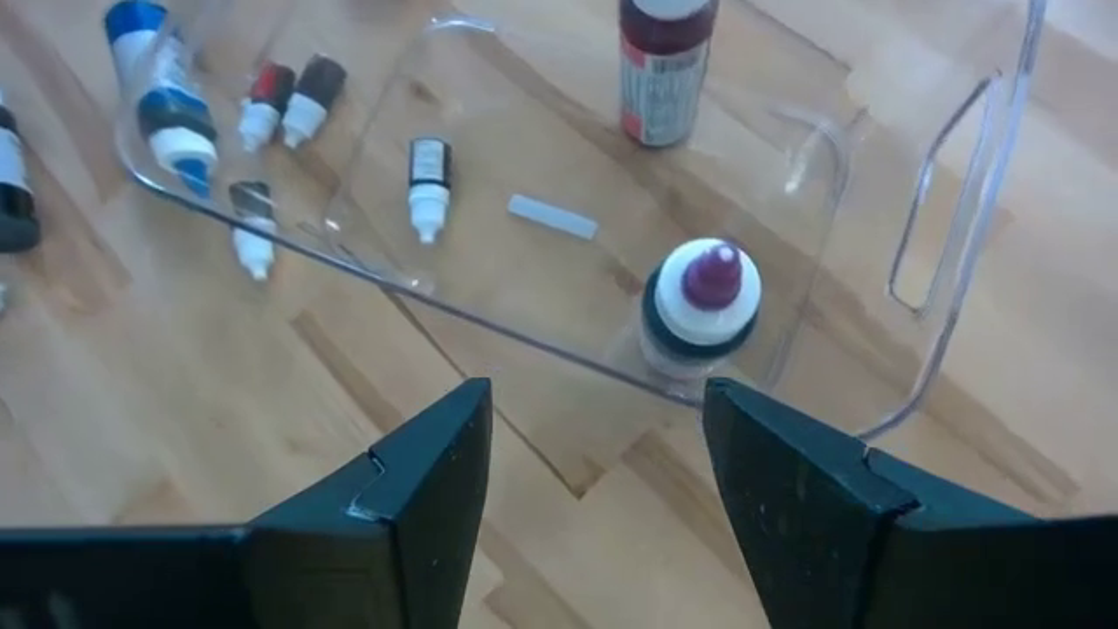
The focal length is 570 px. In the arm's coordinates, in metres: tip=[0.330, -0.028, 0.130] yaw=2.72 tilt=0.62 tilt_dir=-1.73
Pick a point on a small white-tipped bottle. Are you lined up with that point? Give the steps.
Small white-tipped bottle: at (428, 186)
Spot straight below the gripper: (642, 432)
Gap right in the picture: about -0.093 m
Gap up in the picture: about 0.110 m
Picture right, in the arm's axes = (cos(yaw), sin(yaw)) = (cos(2.72), sin(2.72)) = (-0.912, 0.409)
Picture up, in the arm's axes = (-sin(yaw), cos(yaw)) = (-0.409, -0.912)
Move = gap right * picture right + gap up * picture up = -0.093 * (-0.912, 0.409) + 0.110 * (-0.409, -0.912) = (0.040, -0.138) m
Target = tip + move = (0.330, -0.028) + (0.040, -0.138) = (0.370, -0.166) m
Length of the move = sqrt(0.040^2 + (-0.138)^2) = 0.144 m
Lined up (within 0.02 m)? 0.144 >= 0.02, so no
